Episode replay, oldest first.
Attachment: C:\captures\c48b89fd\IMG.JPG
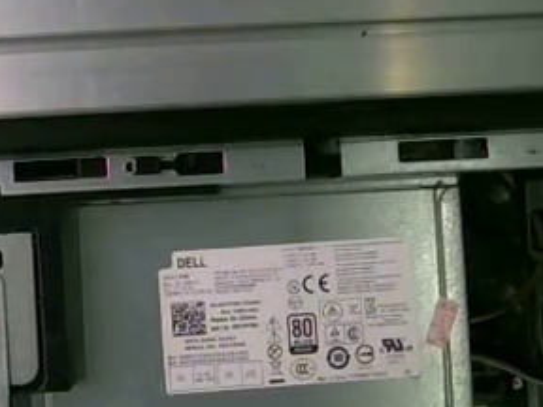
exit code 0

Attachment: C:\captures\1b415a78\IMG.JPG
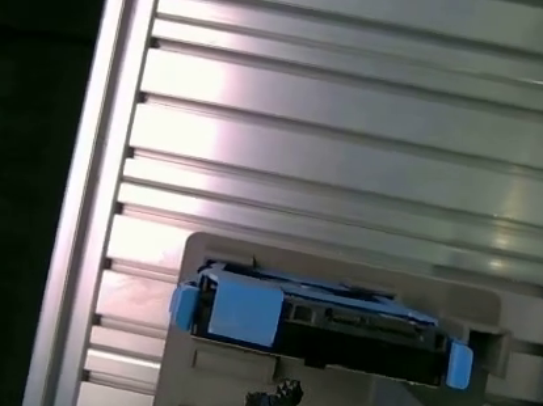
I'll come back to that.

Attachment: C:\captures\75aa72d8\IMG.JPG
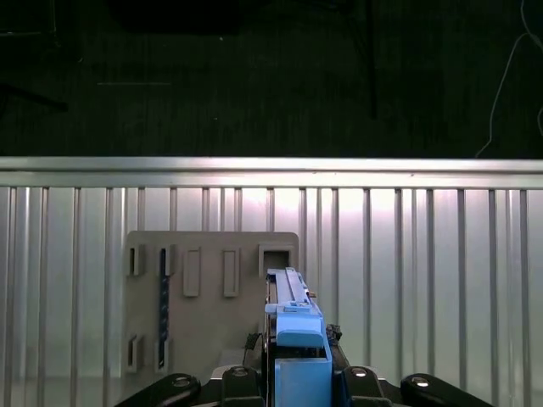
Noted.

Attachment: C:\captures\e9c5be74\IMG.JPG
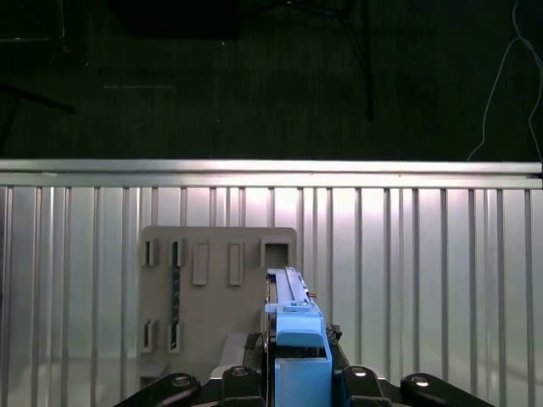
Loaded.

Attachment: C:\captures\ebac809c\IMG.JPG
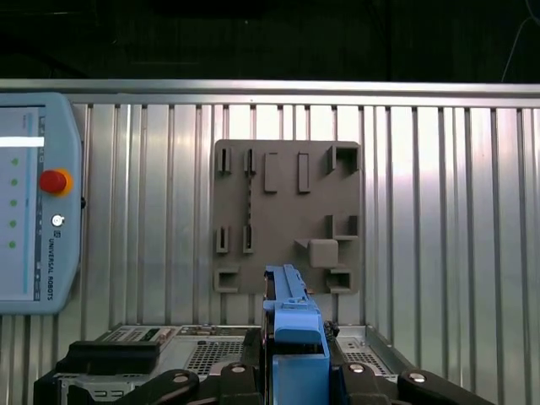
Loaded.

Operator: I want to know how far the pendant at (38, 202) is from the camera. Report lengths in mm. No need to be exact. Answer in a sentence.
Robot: The camera depth at the pendant at (38, 202) is 438 millimeters.
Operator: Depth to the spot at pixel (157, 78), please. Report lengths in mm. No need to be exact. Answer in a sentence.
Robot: The camera sees the spot at pixel (157, 78) at a depth of 1298 millimeters.
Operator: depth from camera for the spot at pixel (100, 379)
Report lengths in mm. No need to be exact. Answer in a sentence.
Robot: The spot at pixel (100, 379) appears at a camera distance of 305 millimeters.
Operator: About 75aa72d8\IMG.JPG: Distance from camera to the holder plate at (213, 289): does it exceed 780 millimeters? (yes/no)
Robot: no
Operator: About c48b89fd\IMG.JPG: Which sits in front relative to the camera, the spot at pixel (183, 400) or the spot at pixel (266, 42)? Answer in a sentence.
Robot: Between the spot at pixel (266, 42) and the spot at pixel (183, 400), the nearer to the camera turns out to be the spot at pixel (183, 400).
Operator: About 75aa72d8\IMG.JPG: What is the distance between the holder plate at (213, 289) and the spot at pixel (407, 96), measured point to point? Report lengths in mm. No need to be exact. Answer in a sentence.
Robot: The spot at pixel (407, 96) lies at a distance from the holder plate at (213, 289) of about 1146 millimeters.
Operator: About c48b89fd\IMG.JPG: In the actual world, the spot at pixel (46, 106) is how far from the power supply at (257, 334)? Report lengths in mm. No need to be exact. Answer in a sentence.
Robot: From the spot at pixel (46, 106) to the power supply at (257, 334) it is 201 millimeters.
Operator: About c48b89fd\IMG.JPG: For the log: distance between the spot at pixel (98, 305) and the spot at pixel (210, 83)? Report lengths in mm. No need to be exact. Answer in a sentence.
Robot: As the crow flies, the spot at pixel (98, 305) to the spot at pixel (210, 83) is 194 millimeters.
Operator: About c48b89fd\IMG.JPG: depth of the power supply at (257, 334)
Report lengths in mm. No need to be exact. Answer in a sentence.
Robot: Looking through the camera, the power supply at (257, 334) is about 226 millimeters away.
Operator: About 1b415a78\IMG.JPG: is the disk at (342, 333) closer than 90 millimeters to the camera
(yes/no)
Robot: no
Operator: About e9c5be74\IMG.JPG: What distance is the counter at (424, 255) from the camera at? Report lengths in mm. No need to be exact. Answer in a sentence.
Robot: The counter at (424, 255) lies at roughly 460 millimeters from the camera.
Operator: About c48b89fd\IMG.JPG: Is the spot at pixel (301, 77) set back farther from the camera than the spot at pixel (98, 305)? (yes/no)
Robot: yes
